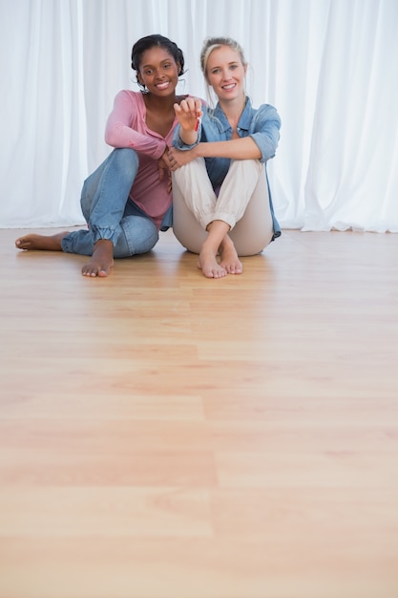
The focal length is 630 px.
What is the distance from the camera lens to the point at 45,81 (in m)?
3.29

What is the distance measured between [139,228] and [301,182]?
1572 mm

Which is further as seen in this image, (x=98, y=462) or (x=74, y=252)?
(x=74, y=252)

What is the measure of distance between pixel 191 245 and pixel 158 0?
165cm

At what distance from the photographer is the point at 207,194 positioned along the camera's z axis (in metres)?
2.05

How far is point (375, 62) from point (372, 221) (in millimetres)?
847

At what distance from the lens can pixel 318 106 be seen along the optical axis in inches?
131

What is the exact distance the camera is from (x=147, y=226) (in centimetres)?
218

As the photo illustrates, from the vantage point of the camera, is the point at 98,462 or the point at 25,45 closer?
the point at 98,462

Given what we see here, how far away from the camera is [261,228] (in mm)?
2240

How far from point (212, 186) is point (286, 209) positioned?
134cm

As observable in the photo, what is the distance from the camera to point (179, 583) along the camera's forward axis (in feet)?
1.78

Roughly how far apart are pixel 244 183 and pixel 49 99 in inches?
68.3

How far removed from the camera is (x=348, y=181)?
11.2ft

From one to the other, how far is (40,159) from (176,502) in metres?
2.94

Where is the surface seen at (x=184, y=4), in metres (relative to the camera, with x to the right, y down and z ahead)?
(-0.07, -1.52, 3.24)

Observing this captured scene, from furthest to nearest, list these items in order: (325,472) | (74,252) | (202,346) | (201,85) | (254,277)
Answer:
1. (201,85)
2. (74,252)
3. (254,277)
4. (202,346)
5. (325,472)

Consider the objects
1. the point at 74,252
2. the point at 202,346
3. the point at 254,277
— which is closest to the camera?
the point at 202,346

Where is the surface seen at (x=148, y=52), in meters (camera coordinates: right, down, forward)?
(-0.16, -0.80, 2.05)

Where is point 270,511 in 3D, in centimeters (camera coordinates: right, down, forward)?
(7, 22, 65)

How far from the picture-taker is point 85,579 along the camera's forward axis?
0.54 meters

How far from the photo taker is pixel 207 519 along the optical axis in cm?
63

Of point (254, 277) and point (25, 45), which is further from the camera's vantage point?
point (25, 45)
